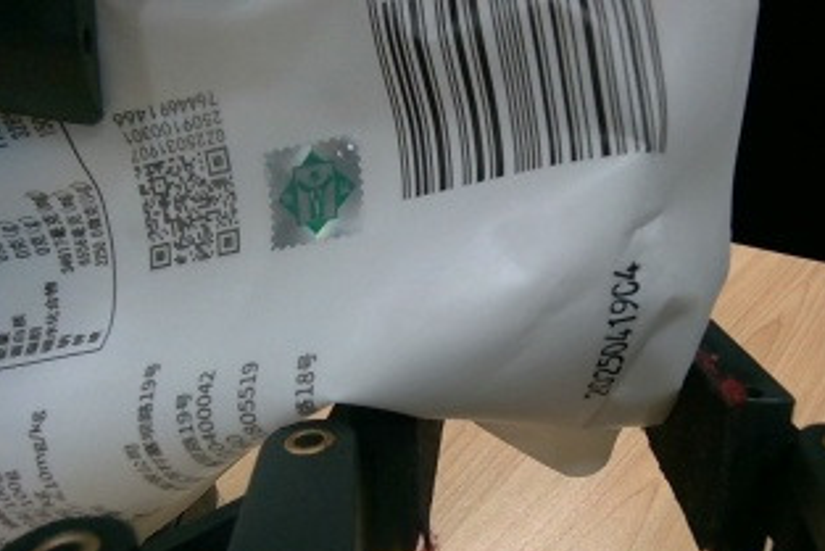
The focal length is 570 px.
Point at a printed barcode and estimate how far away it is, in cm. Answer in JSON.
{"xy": [523, 77], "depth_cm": 5.8}
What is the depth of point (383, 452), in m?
0.071
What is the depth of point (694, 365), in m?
0.078
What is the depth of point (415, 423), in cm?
7.2
